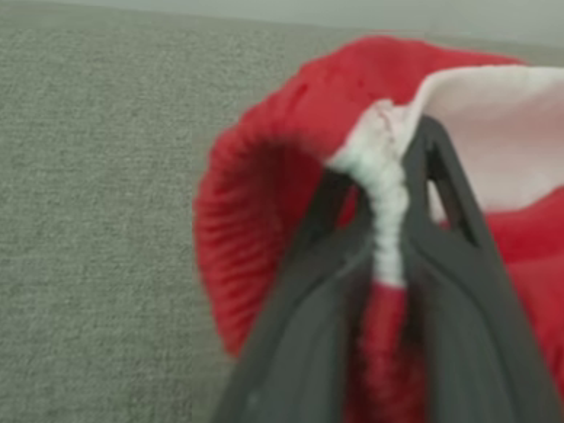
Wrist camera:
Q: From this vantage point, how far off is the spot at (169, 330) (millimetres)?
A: About 175 mm.
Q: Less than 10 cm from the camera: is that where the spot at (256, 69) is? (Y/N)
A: N.
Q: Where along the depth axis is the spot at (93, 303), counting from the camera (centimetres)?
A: About 17.9 cm.
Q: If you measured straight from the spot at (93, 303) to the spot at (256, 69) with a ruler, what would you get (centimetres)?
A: About 12.8 cm.
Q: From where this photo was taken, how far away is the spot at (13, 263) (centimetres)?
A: About 18.6 cm.
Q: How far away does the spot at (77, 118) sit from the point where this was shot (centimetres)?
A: About 23.3 cm.
